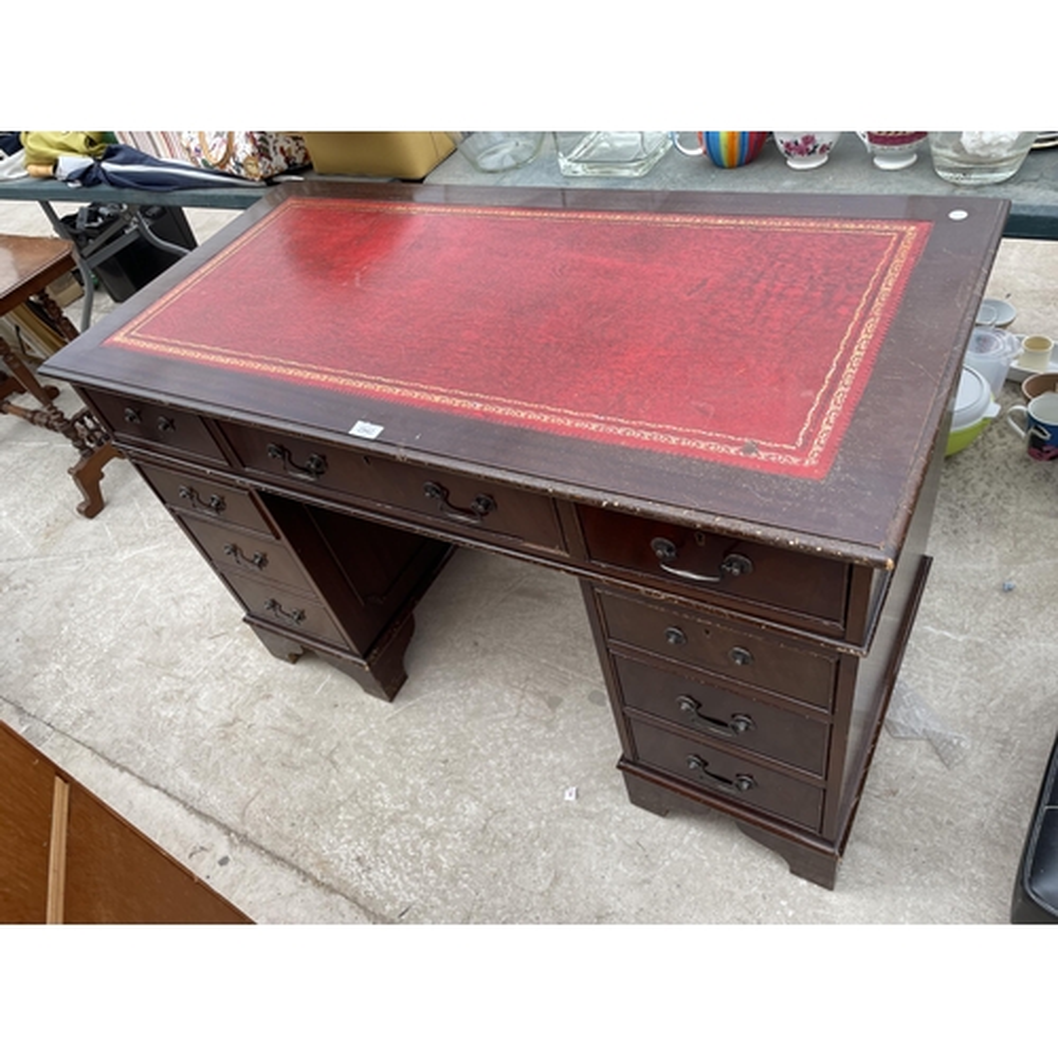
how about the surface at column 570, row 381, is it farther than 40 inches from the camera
Yes.
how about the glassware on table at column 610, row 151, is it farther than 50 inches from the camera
Yes.
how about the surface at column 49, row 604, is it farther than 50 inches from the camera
Yes.
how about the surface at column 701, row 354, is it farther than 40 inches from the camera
Yes.
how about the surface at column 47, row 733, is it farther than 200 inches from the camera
No.
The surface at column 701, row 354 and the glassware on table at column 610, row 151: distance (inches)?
About 34.2 inches.
